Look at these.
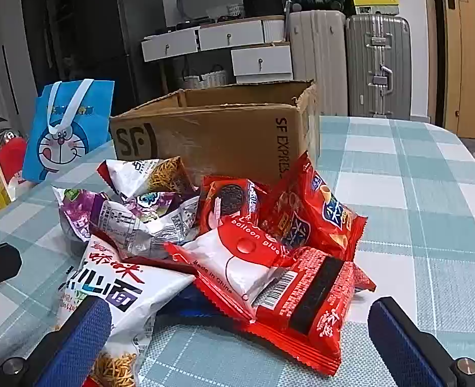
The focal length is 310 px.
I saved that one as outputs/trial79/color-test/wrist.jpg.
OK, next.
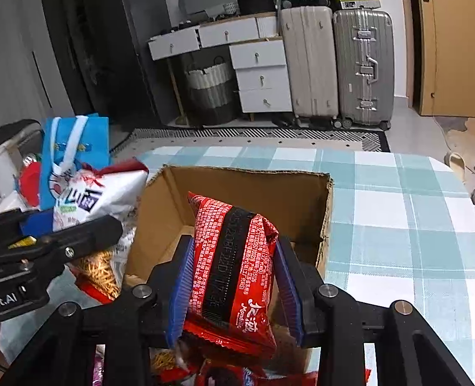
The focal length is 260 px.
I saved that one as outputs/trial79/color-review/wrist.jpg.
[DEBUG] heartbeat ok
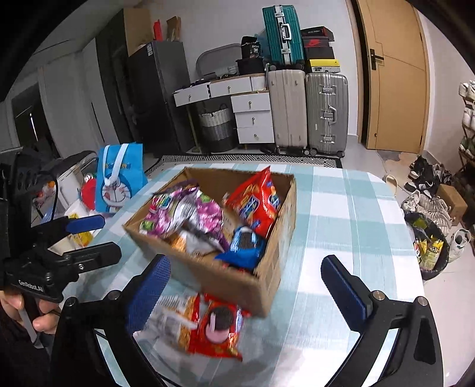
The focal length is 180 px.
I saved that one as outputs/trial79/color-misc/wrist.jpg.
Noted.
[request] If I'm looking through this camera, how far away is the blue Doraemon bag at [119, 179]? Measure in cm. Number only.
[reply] 50.5
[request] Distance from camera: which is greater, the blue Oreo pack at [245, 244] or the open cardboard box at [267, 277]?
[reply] blue Oreo pack
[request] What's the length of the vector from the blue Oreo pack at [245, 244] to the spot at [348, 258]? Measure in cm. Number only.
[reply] 16.1
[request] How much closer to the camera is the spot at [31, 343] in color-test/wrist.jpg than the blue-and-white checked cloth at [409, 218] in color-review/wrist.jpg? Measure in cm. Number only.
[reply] 11.7
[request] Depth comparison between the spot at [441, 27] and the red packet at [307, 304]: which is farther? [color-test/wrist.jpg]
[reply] spot at [441, 27]
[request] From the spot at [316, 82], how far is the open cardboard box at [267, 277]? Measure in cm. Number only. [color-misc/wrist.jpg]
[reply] 161.3
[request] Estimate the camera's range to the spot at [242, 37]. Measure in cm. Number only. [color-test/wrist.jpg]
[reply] 174.4
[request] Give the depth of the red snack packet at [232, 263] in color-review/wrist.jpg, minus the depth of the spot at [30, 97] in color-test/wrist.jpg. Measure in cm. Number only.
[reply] -243.1
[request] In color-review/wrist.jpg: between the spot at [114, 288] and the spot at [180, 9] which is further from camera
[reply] spot at [180, 9]
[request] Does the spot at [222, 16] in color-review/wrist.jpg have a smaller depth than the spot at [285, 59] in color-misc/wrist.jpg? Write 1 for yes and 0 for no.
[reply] 0
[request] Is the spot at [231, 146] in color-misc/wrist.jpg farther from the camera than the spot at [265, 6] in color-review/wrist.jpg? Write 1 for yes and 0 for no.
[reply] 1
